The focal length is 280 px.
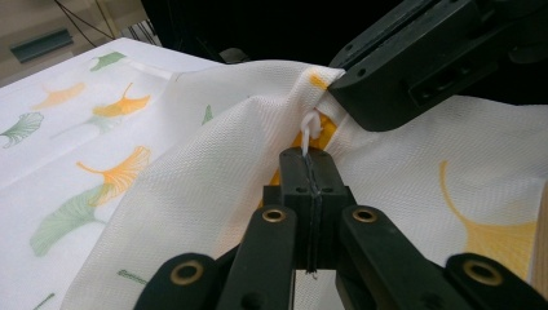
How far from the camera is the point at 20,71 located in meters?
1.084

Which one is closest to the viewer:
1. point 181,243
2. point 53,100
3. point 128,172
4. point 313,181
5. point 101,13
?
point 313,181

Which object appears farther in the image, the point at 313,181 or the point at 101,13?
the point at 101,13

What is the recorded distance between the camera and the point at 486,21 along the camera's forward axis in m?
0.102

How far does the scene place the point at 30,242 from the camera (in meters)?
0.160

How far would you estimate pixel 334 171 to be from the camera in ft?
0.320

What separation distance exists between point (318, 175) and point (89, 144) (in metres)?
0.205

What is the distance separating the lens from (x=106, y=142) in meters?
0.219

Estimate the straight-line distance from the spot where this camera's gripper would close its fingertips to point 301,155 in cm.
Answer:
0.9

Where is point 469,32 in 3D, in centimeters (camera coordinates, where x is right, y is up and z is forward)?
(7.3, 4.6, 10.3)

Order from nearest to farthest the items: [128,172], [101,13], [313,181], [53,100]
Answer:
1. [313,181]
2. [128,172]
3. [53,100]
4. [101,13]

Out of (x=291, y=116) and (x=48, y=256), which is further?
(x=48, y=256)

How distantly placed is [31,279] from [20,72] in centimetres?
133.5

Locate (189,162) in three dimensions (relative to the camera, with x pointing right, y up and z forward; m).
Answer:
(-0.034, -0.003, 0.111)

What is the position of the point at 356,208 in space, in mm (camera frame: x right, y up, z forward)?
(22, -15, 76)

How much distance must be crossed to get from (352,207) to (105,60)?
0.365 meters

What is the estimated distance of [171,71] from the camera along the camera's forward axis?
0.296 meters

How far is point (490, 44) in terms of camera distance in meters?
0.101

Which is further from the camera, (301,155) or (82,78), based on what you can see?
(82,78)

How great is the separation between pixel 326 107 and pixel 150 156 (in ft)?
0.465

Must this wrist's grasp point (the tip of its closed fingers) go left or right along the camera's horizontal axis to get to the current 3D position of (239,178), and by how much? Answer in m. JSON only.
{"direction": "left", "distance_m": 0.024}

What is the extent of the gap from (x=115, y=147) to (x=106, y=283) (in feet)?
0.427

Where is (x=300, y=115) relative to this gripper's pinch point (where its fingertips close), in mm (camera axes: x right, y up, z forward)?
(2, 25, 8)

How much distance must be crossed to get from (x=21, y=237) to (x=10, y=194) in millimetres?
45

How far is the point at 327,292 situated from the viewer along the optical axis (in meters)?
0.103

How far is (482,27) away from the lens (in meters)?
0.103

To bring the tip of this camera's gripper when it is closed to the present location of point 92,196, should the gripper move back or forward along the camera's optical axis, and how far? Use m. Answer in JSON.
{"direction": "forward", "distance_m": 0.067}
